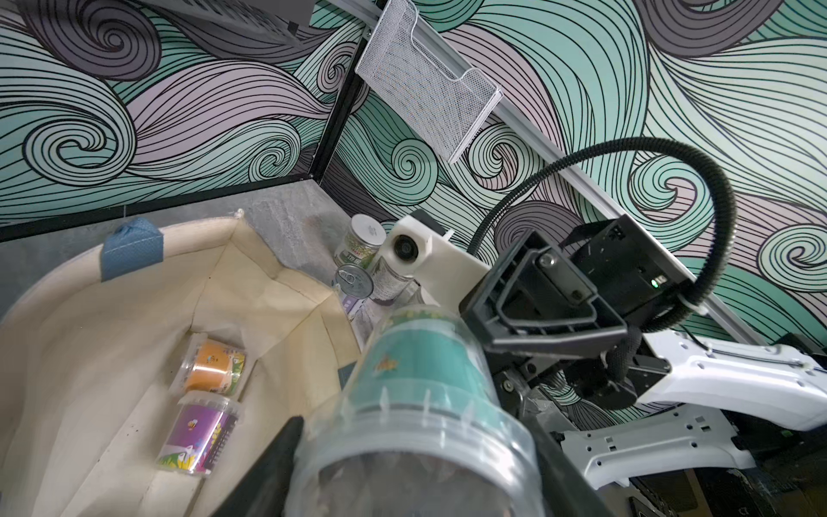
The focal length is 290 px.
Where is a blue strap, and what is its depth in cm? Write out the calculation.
Pixel: (133, 246)
Opposite edges: (121, 225), (137, 269)
Apparent span = sqrt((137 - 121)^2 + (269 - 225)^2) = 47 px
Physical span: about 3.2 cm
Depth = focal length * physical span / apparent span = 290 * 3.2 / 47 = 19.7 cm
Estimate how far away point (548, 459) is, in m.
0.074
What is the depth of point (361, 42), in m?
0.650
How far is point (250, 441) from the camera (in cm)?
36.4
